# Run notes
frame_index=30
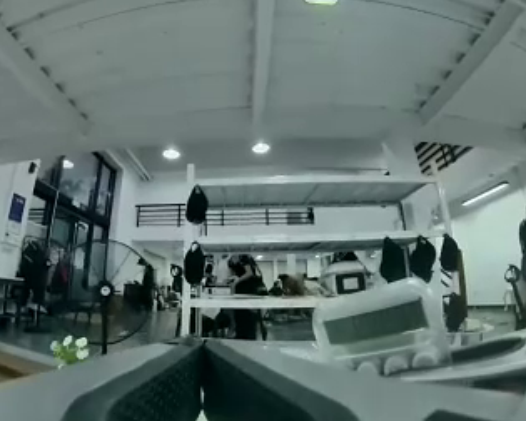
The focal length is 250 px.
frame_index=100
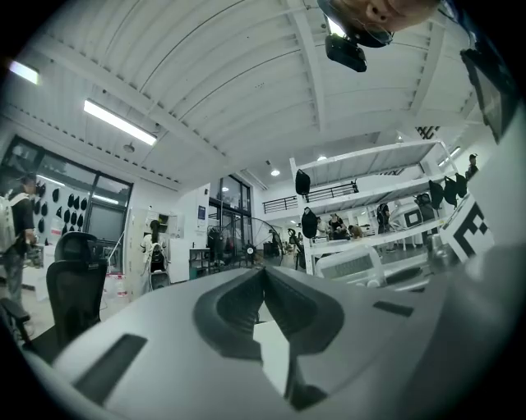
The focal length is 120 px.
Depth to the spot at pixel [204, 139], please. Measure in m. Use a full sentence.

The photo places the spot at pixel [204, 139] at a depth of 1.9 meters.

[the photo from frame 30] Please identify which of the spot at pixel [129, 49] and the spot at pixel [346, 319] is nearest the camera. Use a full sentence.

The spot at pixel [129, 49] and the spot at pixel [346, 319] differ in depth, and the closer of them is the spot at pixel [346, 319].

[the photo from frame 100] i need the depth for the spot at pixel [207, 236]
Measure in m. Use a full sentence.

The spot at pixel [207, 236] has a depth from the camera of 3.9 meters.

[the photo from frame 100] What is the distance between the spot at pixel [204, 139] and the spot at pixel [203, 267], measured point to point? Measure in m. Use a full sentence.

The spot at pixel [204, 139] and the spot at pixel [203, 267] are 3.4 meters apart.

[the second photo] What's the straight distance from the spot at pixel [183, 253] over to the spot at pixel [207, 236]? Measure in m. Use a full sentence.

The distance of the spot at pixel [183, 253] from the spot at pixel [207, 236] is about 1.3 meters.

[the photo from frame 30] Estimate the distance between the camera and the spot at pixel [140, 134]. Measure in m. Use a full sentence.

As far as I can tell, the spot at pixel [140, 134] is 2.4 meters from the camera.

